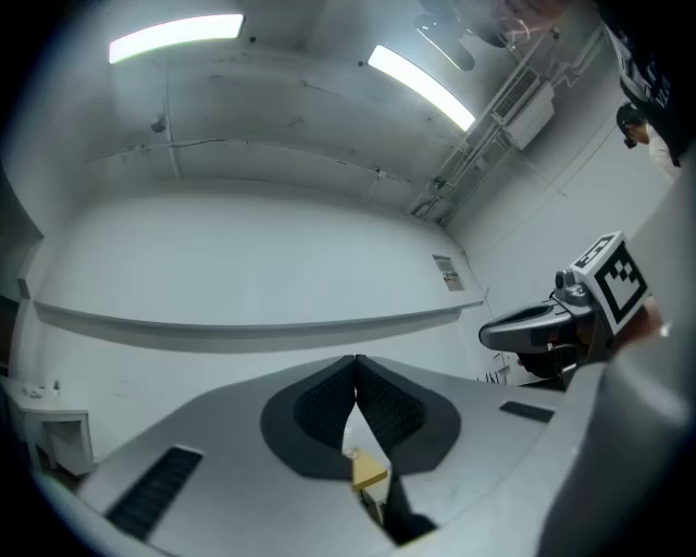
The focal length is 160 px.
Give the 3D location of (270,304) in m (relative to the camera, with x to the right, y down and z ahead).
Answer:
(-0.533, 0.182, 1.030)

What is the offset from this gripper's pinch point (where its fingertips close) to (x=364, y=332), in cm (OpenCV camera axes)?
(12.0, 42.1, 124.6)

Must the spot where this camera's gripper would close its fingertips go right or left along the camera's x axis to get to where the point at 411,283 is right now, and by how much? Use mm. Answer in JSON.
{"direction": "right", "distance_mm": 639}

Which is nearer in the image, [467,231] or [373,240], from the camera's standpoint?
[373,240]

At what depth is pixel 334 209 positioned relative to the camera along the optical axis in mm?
1830

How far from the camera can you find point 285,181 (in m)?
1.740

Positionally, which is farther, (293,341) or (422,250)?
(422,250)

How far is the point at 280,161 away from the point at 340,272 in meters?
1.429

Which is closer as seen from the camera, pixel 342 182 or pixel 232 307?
pixel 232 307

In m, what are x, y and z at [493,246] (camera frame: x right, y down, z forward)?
(2.261, -0.482, 2.090)

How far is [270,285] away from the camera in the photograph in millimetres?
1094

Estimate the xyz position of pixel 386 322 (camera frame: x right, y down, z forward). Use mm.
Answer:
(343, 428, 1484)

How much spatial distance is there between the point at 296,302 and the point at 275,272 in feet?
0.937

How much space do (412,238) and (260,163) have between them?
2.104m

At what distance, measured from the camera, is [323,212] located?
172.7 centimetres

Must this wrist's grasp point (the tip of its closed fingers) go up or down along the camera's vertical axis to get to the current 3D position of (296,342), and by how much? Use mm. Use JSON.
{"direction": "down", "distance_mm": 421}

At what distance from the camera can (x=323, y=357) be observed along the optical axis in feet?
3.706

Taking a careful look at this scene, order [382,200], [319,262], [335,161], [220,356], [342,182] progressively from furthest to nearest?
[382,200] > [342,182] > [335,161] > [319,262] > [220,356]

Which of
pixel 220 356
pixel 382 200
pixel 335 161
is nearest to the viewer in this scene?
pixel 220 356

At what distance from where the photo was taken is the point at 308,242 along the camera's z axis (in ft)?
4.686

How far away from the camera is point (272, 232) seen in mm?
1336

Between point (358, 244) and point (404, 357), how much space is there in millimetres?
1176

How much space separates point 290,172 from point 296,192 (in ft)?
0.800

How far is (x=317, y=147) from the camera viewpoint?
5.265 feet

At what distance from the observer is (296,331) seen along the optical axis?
1.156 metres

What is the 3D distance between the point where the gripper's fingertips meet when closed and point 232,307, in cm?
112.0

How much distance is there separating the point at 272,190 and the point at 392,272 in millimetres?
1588
